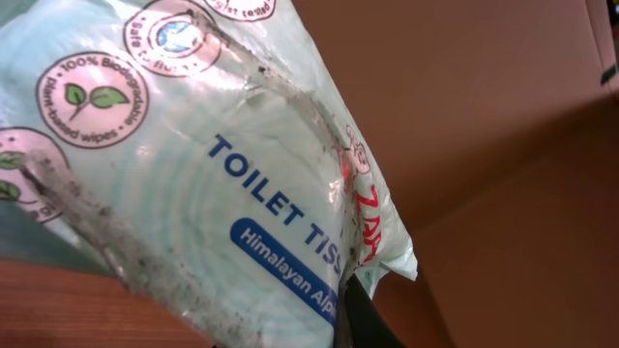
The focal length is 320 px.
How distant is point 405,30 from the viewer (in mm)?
558

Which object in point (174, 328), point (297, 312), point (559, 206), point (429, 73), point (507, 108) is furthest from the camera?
point (559, 206)

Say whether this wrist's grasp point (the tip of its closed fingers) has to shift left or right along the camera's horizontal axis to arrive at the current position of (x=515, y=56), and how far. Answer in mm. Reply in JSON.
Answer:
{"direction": "right", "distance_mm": 422}

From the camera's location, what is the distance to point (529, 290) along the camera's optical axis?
2.777 feet

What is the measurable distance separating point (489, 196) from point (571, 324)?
386 mm

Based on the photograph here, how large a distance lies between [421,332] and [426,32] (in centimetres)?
75.9

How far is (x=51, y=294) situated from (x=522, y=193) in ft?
3.631

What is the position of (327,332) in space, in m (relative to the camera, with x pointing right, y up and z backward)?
(0.004, -0.034, -0.068)

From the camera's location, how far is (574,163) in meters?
0.866

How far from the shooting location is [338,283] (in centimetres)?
7.4

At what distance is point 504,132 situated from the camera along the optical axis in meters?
0.815

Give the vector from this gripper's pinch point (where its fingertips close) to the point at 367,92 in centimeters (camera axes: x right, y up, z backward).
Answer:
(11.6, 20.4, -55.3)

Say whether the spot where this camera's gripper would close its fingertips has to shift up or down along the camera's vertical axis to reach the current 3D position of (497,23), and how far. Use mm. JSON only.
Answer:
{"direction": "up", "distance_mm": 314}

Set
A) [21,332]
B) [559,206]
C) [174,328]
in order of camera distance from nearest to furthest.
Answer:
[21,332], [174,328], [559,206]

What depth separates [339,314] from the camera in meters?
0.066

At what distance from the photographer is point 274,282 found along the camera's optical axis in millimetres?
71

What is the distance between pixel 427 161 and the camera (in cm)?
85.5

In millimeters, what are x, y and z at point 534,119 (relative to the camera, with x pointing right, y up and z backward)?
(569, 141, -792)

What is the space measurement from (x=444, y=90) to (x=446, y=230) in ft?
1.894

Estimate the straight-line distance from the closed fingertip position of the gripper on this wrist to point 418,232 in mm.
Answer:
1130

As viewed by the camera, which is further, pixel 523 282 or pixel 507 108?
pixel 523 282

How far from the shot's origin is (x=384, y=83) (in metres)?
0.638

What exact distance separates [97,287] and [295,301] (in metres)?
0.466

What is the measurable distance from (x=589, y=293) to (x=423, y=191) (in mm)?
462

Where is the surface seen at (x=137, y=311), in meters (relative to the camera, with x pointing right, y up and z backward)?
(-0.240, -0.190, -0.431)

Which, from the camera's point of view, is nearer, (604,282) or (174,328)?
(174,328)

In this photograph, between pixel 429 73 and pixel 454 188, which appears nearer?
pixel 429 73
